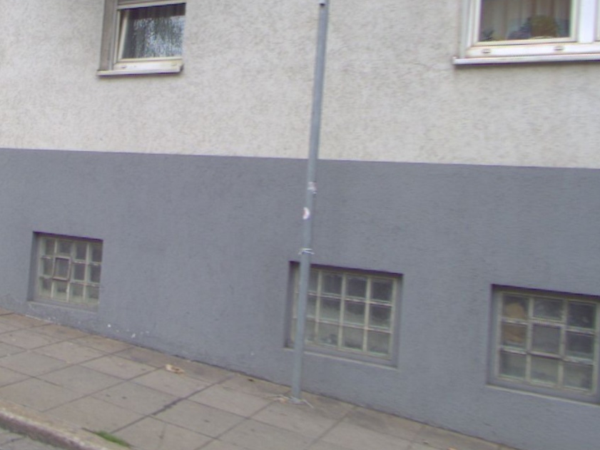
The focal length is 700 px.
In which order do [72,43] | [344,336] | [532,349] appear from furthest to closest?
[72,43]
[344,336]
[532,349]

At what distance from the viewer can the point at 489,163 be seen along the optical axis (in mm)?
5570

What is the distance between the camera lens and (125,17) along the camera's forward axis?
6955mm

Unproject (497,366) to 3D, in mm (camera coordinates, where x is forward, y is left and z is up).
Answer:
(5559, -1375, -972)

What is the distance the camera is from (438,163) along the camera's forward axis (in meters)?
5.65

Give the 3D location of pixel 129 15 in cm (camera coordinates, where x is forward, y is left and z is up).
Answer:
(690, 172, 205)

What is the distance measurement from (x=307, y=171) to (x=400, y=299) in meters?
1.22

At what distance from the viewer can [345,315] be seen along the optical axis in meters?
5.93

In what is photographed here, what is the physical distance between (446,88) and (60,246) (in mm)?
3935

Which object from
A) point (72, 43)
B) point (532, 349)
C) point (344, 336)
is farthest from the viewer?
point (72, 43)

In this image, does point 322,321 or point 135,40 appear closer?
point 322,321

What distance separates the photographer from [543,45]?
18.4 feet

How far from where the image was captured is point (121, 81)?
21.7 feet

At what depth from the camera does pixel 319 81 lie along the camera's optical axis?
5.63 metres

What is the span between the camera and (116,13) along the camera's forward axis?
6.82m

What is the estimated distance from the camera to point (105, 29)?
6.70 meters

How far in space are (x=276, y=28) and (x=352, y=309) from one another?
2.36 metres

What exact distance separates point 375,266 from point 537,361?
1261 mm

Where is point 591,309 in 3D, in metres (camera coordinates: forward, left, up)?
(5.40, -1.94, -0.55)

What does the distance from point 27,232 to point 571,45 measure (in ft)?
16.7

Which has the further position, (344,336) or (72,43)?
(72,43)

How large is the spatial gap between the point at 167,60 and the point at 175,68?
12cm
